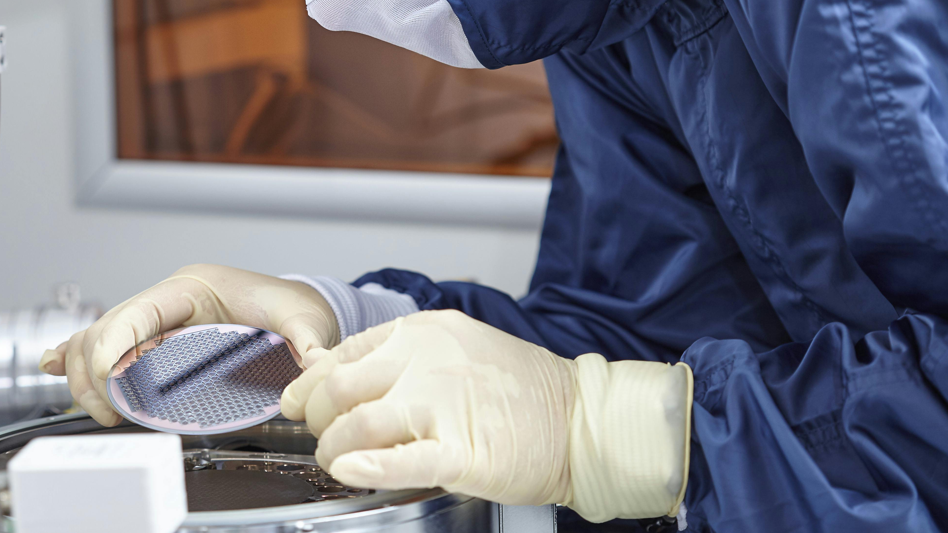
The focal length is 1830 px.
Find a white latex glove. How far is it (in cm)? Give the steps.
Pixel: (496, 419)
Opposite edges: (288, 389), (686, 446)
Apparent size = √((686 - 288)² + (446 - 389)²) = 402 px
Physical size ≈ 21.5 cm
Depth = focal length × physical size / apparent size = 1830 × 21.5 / 402 = 97.9 cm
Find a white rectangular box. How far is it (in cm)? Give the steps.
Pixel: (98, 489)
Opposite edges: (12, 494), (183, 485)
Apparent size = √((183 - 12)² + (494 - 485)²) = 171 px
Physical size ≈ 7.5 cm
Depth = focal length × physical size / apparent size = 1830 × 7.5 / 171 = 80.3 cm
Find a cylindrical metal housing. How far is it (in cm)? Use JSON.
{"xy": [8, 361], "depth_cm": 135.2}
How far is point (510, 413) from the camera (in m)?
0.98
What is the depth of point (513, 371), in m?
0.99
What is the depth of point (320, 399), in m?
0.98
